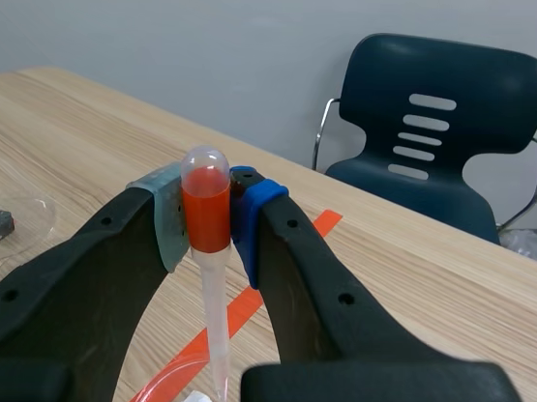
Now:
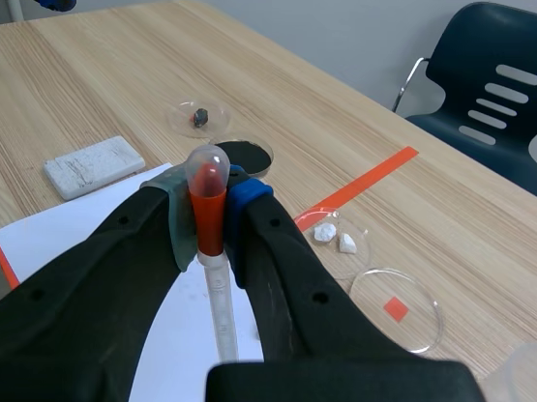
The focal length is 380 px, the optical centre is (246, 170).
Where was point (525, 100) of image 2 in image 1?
[446, 126]
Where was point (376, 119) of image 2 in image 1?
[280, 178]
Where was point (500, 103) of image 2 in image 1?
[423, 134]
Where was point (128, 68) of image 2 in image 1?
out of view
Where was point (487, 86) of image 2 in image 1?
[405, 118]
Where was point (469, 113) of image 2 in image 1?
[394, 149]
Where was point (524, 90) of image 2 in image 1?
[443, 116]
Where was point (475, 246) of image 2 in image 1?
hidden
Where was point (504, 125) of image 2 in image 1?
[432, 156]
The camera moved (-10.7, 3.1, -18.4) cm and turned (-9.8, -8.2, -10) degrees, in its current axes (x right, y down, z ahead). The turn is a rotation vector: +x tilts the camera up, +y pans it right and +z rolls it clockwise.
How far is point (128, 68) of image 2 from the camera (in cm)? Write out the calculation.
Match in image 1: out of view, so can't triangulate
Depth by eye ≈ 65.9 cm
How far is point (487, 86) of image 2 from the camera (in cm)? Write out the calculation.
Match in image 1: (405, 118)
Lens distortion: small
Without the rotation = (405, 118) rotated by (9.8, 8.2, 10) degrees = (494, 80)
Shift in x = 494 - 487 = 7 px, too small to triangulate
Depth by eye ≈ 106.1 cm
